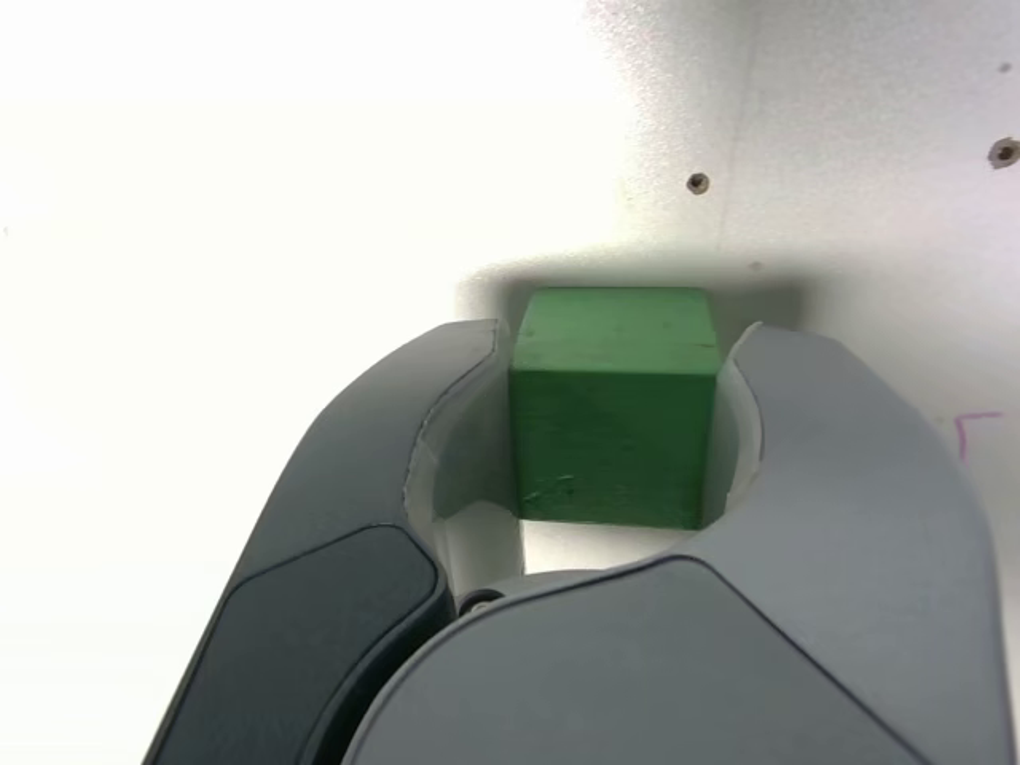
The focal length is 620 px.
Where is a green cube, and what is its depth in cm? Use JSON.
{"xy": [612, 404], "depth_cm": 11.1}
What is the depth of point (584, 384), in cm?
11.0
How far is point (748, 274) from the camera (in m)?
0.132
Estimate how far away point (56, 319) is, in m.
0.170
